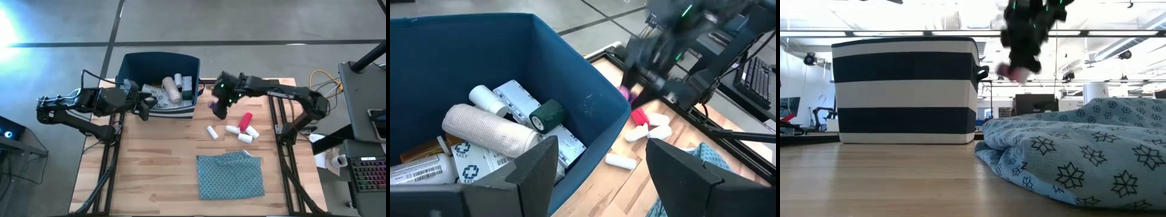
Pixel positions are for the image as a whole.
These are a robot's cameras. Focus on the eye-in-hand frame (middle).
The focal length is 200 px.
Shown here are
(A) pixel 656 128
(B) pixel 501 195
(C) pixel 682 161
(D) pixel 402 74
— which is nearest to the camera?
(B) pixel 501 195

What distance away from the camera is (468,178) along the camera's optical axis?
309 mm

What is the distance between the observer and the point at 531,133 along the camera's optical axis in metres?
0.336

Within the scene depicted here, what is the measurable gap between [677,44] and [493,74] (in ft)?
1.163

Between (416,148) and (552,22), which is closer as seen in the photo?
(416,148)

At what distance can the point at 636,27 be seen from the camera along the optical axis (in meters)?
3.172

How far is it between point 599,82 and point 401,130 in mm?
353

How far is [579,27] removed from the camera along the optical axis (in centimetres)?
266.3

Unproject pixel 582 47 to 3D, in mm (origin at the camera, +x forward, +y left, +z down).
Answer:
(2386, 29, -763)

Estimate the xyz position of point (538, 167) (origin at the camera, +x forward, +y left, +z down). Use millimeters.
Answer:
(72, 17, 21)

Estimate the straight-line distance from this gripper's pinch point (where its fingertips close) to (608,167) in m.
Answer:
0.417

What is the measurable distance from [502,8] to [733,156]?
280.1 centimetres

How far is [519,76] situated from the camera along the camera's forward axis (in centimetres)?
44.2

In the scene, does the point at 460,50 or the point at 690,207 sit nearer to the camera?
the point at 690,207

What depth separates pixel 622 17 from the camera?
10.735 ft

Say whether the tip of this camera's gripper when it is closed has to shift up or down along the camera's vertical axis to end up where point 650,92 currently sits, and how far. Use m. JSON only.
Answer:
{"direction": "up", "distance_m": 0.054}

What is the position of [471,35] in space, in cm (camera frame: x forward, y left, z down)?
(33.1, 19.3, -12.8)

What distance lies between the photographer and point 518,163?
72 millimetres

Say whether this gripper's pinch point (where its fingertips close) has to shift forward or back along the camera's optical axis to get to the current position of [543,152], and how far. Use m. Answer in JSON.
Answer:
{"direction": "back", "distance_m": 0.027}

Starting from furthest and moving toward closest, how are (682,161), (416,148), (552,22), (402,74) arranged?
(552,22) > (416,148) > (402,74) > (682,161)

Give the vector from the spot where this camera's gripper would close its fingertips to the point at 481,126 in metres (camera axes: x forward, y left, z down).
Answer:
(0.226, 0.188, 0.009)

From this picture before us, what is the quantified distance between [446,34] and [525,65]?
154 millimetres

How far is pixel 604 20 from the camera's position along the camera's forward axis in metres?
3.017

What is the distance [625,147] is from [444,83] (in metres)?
0.451

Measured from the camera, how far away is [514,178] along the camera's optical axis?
6.1 cm

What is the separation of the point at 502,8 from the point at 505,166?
2932 millimetres

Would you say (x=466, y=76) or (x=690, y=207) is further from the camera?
(x=466, y=76)
